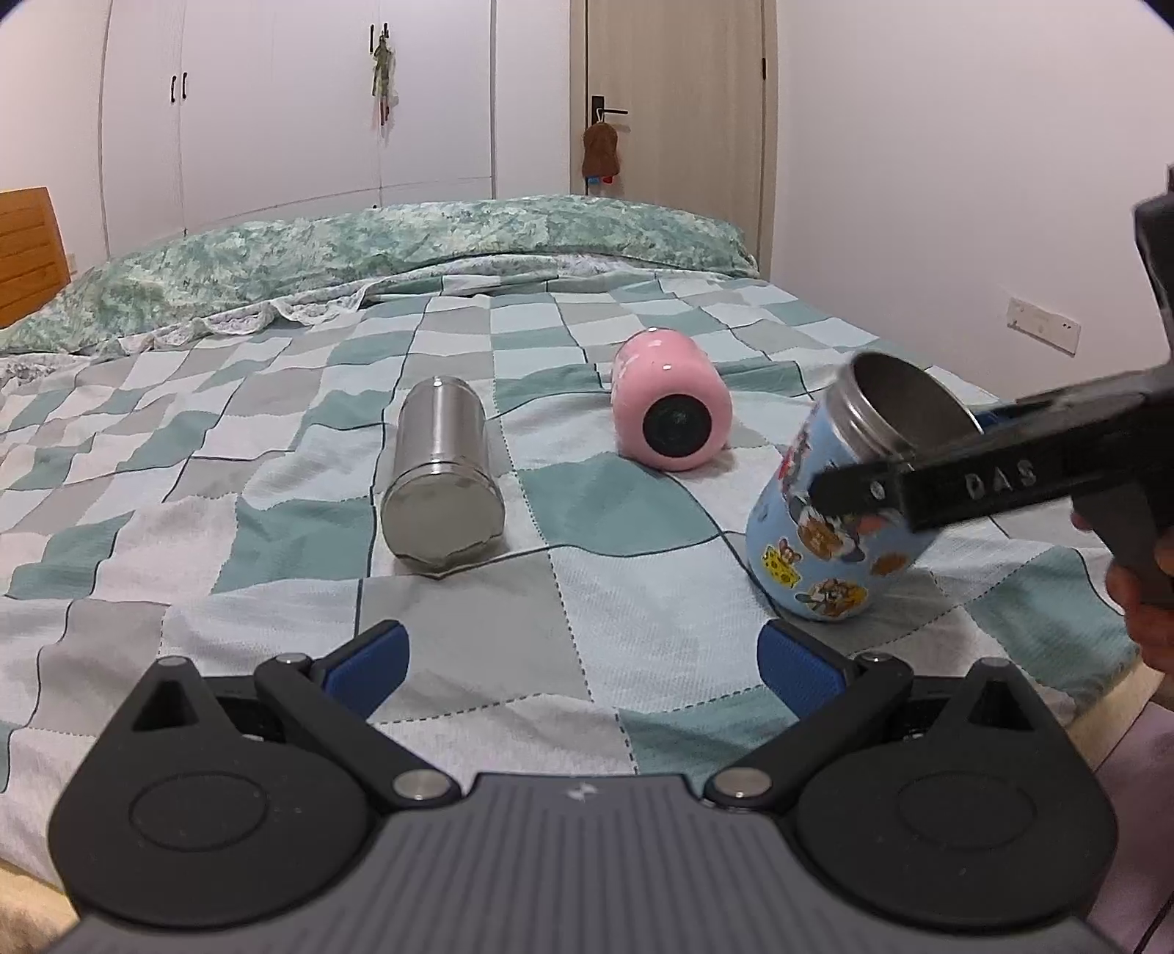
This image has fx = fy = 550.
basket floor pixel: not in frame
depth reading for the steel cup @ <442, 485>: 0.266 m
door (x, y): <676, 96>
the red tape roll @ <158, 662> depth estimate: can't see any red tape roll
